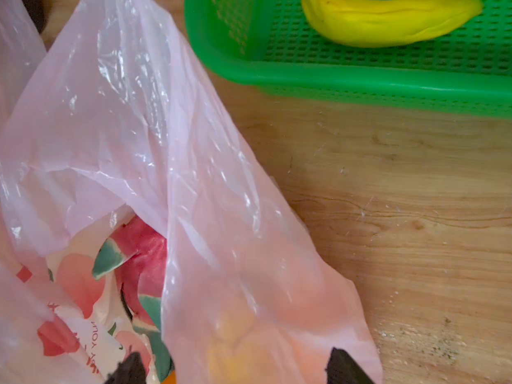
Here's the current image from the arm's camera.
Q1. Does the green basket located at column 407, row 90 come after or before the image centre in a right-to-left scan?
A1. before

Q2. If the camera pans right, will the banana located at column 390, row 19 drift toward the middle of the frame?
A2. yes

